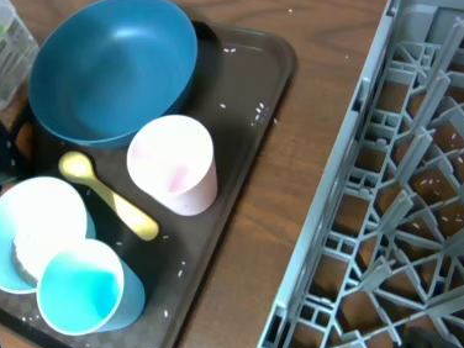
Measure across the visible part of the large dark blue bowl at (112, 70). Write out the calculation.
Actual span ≈ 19.9 cm
Edges: (40, 120), (188, 19)
Apparent span = sqrt((188 - 40)^2 + (120 - 19)^2) = 179 px
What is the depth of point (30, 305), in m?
0.420
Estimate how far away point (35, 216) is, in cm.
43.3
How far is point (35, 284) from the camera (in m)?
0.415
